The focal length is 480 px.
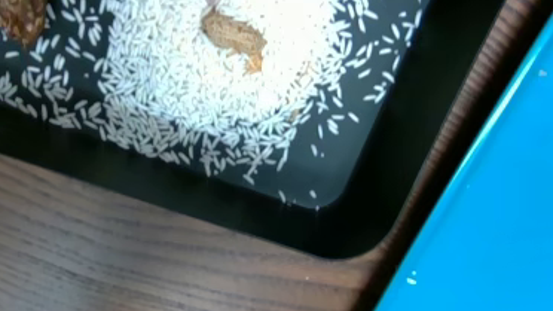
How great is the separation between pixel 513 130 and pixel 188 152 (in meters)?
0.158

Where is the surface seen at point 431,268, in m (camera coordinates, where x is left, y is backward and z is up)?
(-0.081, -0.264, -0.060)

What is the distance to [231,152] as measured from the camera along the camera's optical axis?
0.231 metres

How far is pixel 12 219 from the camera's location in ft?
0.731

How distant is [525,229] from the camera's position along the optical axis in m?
0.267

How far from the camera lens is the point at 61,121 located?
0.701ft

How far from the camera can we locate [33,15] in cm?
17.7

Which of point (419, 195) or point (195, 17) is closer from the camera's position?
point (195, 17)

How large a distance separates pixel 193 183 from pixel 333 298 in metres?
0.103

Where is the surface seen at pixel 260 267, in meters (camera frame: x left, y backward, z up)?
(0.009, -0.251, -0.058)

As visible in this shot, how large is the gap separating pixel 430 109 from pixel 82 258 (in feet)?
0.584

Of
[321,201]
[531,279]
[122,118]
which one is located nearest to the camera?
[122,118]

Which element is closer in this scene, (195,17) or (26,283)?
(195,17)

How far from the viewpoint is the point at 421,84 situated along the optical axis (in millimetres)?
222

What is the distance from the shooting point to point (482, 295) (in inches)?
10.74

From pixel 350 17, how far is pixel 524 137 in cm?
10.6

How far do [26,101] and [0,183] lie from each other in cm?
4.4

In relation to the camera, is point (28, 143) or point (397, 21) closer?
point (28, 143)

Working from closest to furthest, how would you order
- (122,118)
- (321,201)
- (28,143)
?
(28,143), (122,118), (321,201)

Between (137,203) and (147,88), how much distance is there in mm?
57

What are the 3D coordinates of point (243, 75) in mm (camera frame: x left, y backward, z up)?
(16, -221, 36)

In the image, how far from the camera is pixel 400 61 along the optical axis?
235 millimetres

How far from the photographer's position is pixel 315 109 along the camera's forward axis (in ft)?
0.765
